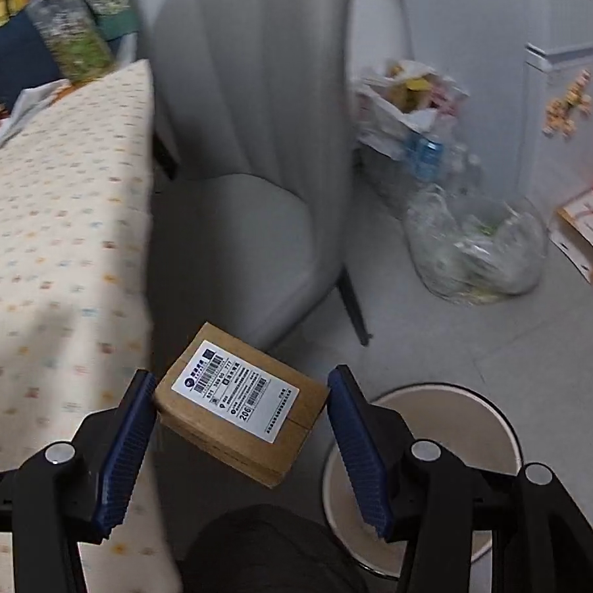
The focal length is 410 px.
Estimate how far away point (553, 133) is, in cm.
67.6
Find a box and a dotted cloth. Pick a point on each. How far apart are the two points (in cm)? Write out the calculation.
Box: at (226, 397), depth ≈ 10.6 cm
Dotted cloth: at (54, 210), depth ≈ 34.6 cm
Difference in the image plane ≈ 19.1 cm
Depth difference = 34.6 − 10.6 = 24.0 cm
Total distance = √(difference in the image plane² + depth difference²) = √(19.1² + 24.0²) = 30.7 cm
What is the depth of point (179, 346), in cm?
58.4
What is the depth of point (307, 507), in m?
0.757
